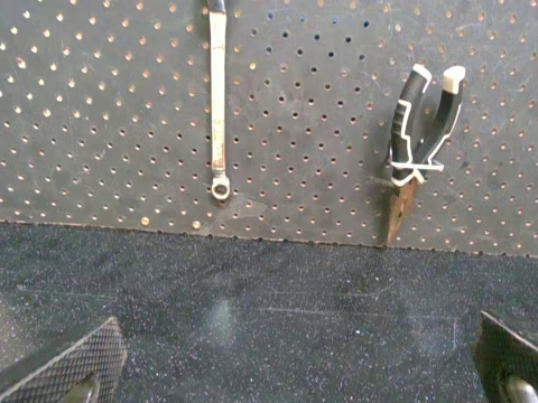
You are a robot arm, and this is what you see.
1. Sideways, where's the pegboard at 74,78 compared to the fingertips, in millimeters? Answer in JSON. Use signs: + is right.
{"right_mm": -202}
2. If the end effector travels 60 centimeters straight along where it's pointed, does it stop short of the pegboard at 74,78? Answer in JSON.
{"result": false}
